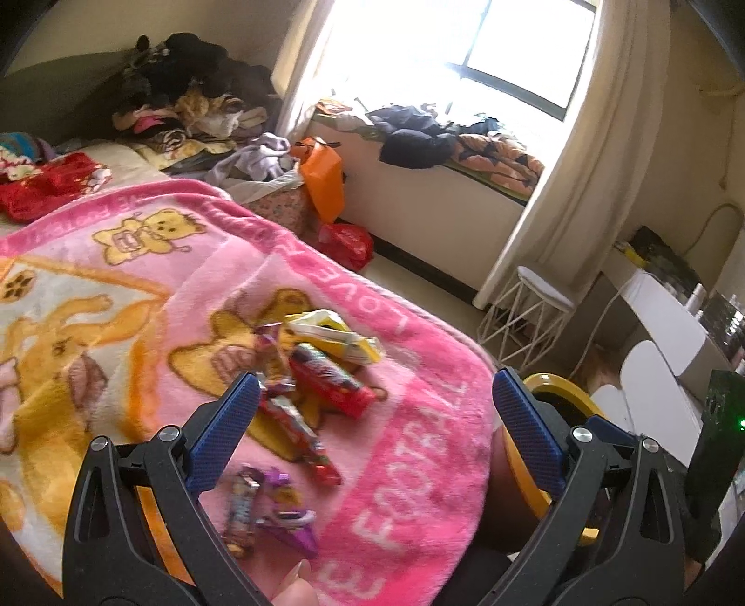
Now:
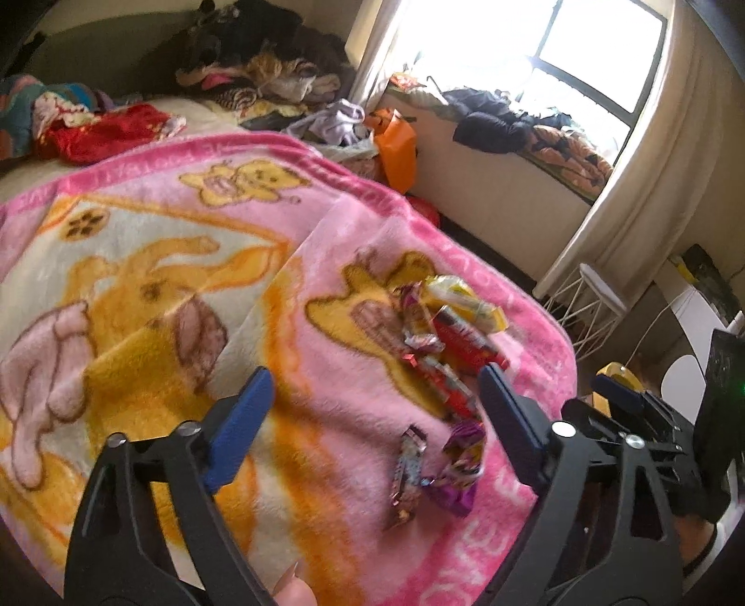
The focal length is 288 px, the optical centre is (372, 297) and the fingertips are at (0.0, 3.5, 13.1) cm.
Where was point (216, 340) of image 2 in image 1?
[99, 389]
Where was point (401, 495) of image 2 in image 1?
[230, 531]
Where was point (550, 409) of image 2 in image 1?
[445, 439]
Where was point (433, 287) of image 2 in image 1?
[296, 324]
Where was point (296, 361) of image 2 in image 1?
[153, 406]
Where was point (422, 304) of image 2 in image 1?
[278, 343]
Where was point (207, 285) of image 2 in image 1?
[97, 340]
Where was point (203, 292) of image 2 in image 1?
[91, 347]
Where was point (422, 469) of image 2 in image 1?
[252, 509]
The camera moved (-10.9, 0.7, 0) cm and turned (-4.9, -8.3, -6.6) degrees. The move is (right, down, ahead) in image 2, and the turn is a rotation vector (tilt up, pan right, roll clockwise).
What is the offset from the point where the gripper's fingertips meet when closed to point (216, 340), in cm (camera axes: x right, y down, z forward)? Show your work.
Match in image 1: (99, 389)
Lens distortion: too large to triangulate
Depth by eye ~ 20.1 cm
Right of the camera ~ -12.3 cm
Down from the camera ~ 3.5 cm
From the fingertips = (right, down, depth) - fingertips = (-12.3, 3.5, 20.1) - (0.0, 3.5, 13.1) = (-12.3, 0.0, 7.0) cm
Between the fingers? no
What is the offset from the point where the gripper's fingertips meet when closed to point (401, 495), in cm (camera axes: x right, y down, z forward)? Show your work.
Match in image 1: (230, 531)
Lens distortion: too large to triangulate
Depth by eye ~ 14.9 cm
Right of the camera ~ 1.8 cm
Down from the camera ~ 12.5 cm
From the fingertips = (right, down, depth) - fingertips = (1.8, 12.5, 14.9) - (0.0, 3.5, 13.1) = (1.8, 9.0, 1.8) cm
Between the fingers? no
